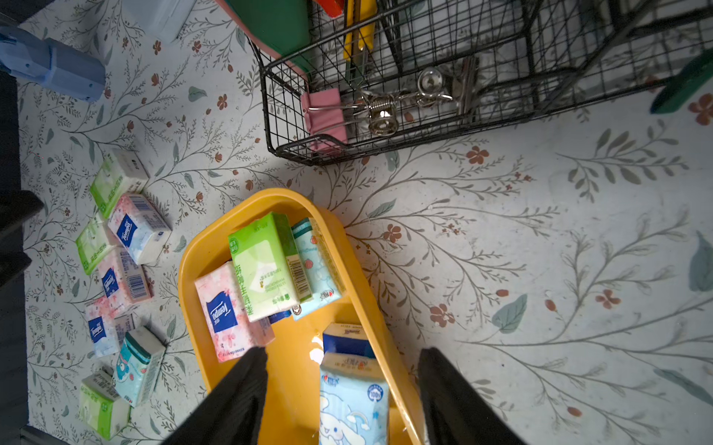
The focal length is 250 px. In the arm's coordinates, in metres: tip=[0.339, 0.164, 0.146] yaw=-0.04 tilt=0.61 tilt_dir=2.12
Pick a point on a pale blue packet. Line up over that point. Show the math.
Pale blue packet: pixel (353, 401)
Going straight down, the gripper lands at: (404, 282)
Error right in the picture: about -0.027 m
Error up in the picture: about -0.070 m
Picture right, in the arm's axes = (cos(yaw), sin(yaw)) = (cos(-0.04), sin(-0.04)) = (0.999, -0.040)
Picture up, in the arm's axes = (-sin(yaw), cos(yaw)) = (0.040, 0.999)
Move = error right * picture right + error up * picture up = -0.027 * (0.999, -0.040) + (-0.070) * (0.040, 0.999) = (-0.030, -0.069) m
Goal = tip + move = (0.339, 0.164) + (-0.030, -0.069) = (0.309, 0.095) m
Length of the move = sqrt((-0.030)^2 + (-0.069)^2) = 0.075 m
Lined up to begin with (within 0.02 m)? 0.075 >= 0.02, so no
